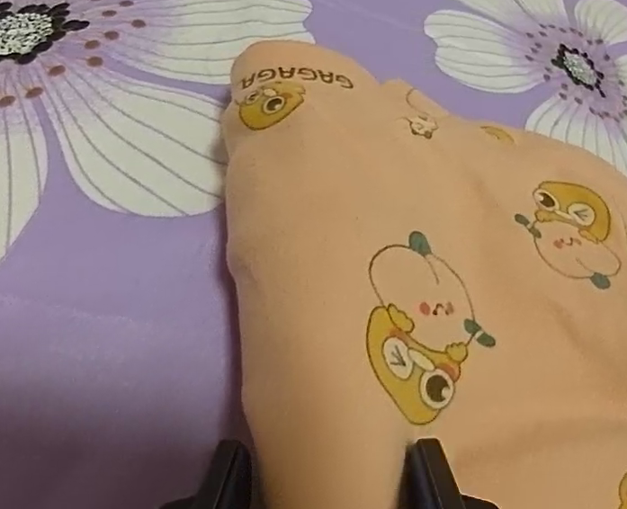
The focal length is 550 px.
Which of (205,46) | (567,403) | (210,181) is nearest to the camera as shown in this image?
(567,403)

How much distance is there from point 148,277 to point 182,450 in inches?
1.95

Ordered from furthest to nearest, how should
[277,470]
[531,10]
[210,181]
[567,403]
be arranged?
1. [531,10]
2. [210,181]
3. [567,403]
4. [277,470]

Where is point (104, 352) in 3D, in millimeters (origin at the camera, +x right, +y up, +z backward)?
(-54, -24, -134)

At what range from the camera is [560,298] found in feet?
0.515

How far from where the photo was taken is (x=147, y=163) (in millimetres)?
172

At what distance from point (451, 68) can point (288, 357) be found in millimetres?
209

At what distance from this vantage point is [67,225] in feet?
0.495

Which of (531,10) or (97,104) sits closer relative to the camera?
(97,104)

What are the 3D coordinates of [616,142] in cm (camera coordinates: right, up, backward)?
(18.5, 7.3, -30.1)

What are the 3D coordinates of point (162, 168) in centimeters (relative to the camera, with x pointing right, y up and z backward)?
(-4.9, 2.8, -17.3)

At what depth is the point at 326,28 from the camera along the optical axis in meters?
0.250

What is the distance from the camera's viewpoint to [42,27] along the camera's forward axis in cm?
19.4

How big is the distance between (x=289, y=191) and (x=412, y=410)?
62 millimetres

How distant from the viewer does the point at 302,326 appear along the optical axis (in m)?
0.121

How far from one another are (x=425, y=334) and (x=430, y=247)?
0.026 meters

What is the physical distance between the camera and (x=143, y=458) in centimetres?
12.3

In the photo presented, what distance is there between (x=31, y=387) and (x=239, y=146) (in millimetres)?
86

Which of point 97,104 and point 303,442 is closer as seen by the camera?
point 303,442

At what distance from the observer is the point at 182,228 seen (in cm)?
16.3

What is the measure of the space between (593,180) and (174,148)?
0.523ft

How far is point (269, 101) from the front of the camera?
15.9 centimetres

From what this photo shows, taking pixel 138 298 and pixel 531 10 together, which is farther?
pixel 531 10
